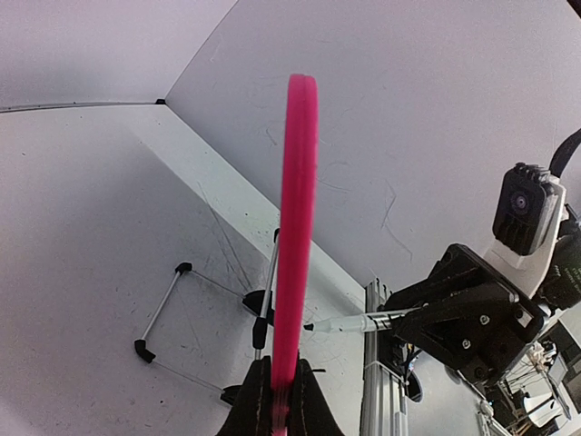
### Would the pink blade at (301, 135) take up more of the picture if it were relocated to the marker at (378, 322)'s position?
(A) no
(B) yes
(A)

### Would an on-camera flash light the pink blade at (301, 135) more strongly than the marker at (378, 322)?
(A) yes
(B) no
(A)

